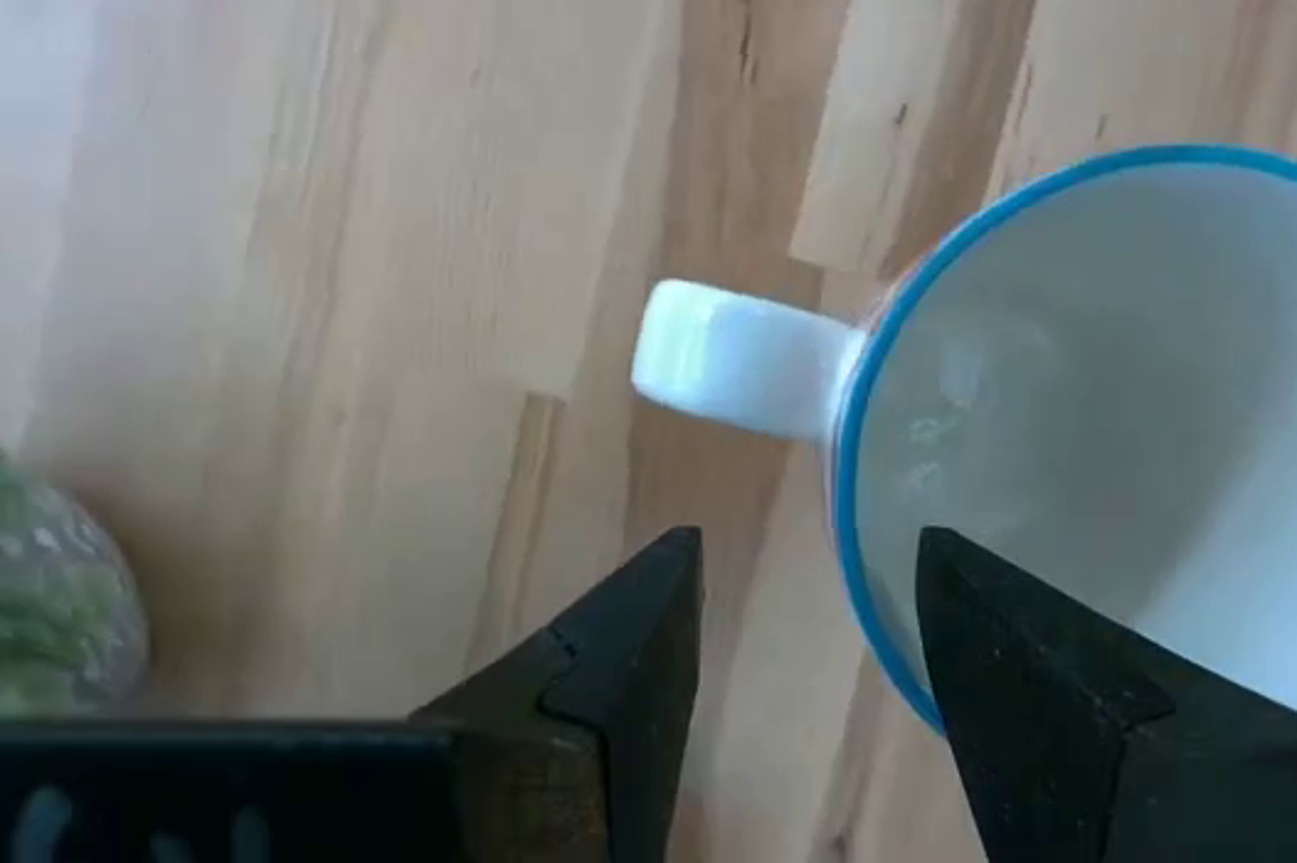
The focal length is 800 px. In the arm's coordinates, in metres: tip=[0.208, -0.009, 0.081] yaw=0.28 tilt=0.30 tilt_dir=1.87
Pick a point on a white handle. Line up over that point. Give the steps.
White handle: pixel (745, 358)
Spot straight below the gripper: (791, 483)
Gap right in the image ~ -0.011 m
Gap up in the image ~ 0.028 m
Image right, in the arm's axes = (cos(yaw), sin(yaw)) = (cos(0.28), sin(0.28)) = (0.961, 0.276)
Image up, in the arm's axes = (-sin(yaw), cos(yaw)) = (-0.276, 0.961)
Move = gap right * image right + gap up * image up = -0.011 * (0.961, 0.276) + 0.028 * (-0.276, 0.961) = (-0.018, 0.024) m
Target = tip + move = (0.208, -0.009) + (-0.018, 0.024) = (0.190, 0.015) m
Distance to move = sqrt((-0.018)**2 + 0.024**2) = 0.030 m
Lined up before moving (within 0.02 m)? 0.030 >= 0.02, so no
